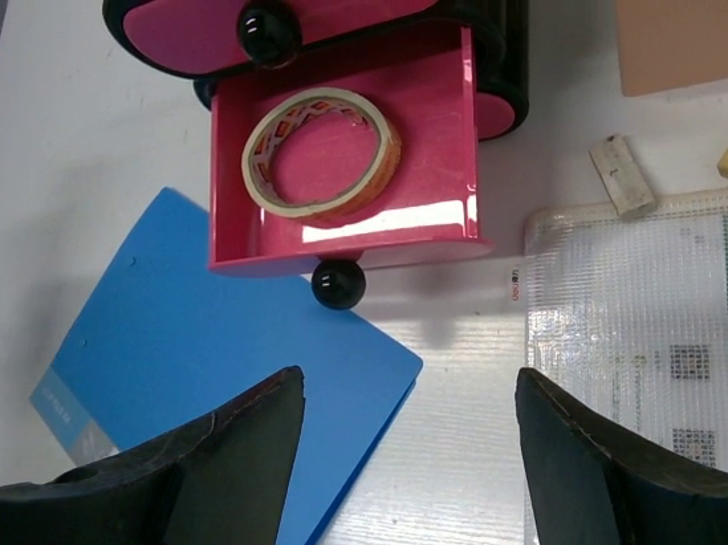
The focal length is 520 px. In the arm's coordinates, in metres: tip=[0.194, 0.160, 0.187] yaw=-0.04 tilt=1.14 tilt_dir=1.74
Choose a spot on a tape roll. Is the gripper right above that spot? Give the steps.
Tape roll: at (322, 137)
Where the gripper would land: (542, 408)
Offset right in the picture: about -0.114 m
Offset up in the picture: about 0.165 m
Picture right, in the arm's axes = (cos(yaw), sin(yaw)) = (cos(-0.04), sin(-0.04)) = (0.999, -0.040)
Picture up, in the arm's axes = (-sin(yaw), cos(yaw)) = (0.040, 0.999)
Move = offset right * picture right + offset up * picture up = -0.114 * (0.999, -0.040) + 0.165 * (0.040, 0.999) = (-0.107, 0.169) m
Target = tip + move = (0.194, 0.160) + (-0.107, 0.169) = (0.087, 0.329) m
Distance to move = sqrt((-0.107)^2 + 0.169^2) = 0.200 m
Lined up (within 0.02 m)? 0.200 >= 0.02, so no
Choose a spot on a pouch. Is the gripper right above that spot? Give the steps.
Pouch: at (680, 345)
Where the gripper would land: (542, 408)
Offset right in the picture: about 0.077 m
Offset up in the picture: about 0.032 m
Picture right, in the arm's axes = (cos(yaw), sin(yaw)) = (cos(-0.04), sin(-0.04)) = (0.999, -0.040)
Picture up, in the arm's axes = (-sin(yaw), cos(yaw)) = (0.040, 0.999)
Move = offset right * picture right + offset up * picture up = 0.077 * (0.999, -0.040) + 0.032 * (0.040, 0.999) = (0.078, 0.029) m
Target = tip + move = (0.194, 0.160) + (0.078, 0.029) = (0.272, 0.189) m
Distance to move = sqrt(0.078^2 + 0.029^2) = 0.083 m
Lined up (within 0.02 m)? 0.083 >= 0.02, so no
